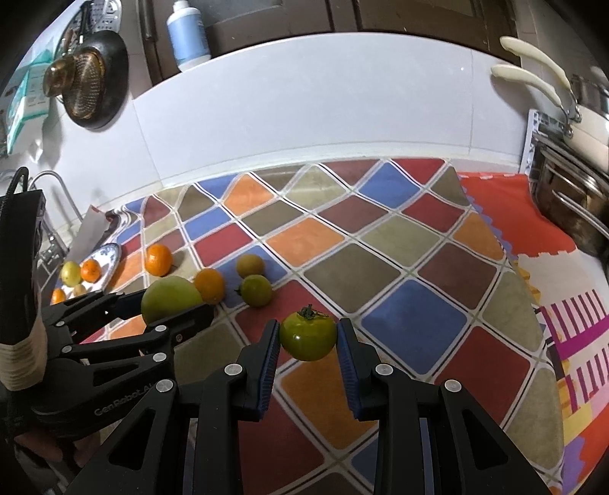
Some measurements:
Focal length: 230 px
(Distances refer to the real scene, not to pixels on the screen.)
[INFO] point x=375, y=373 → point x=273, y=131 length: 36.0 cm.
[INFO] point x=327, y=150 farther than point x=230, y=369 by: 26.4 cm.
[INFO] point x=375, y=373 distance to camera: 7.2 cm.
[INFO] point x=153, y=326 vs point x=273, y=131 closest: Point x=153, y=326.
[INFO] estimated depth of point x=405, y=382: 6.5 cm.
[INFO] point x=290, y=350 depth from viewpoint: 11.0 cm.
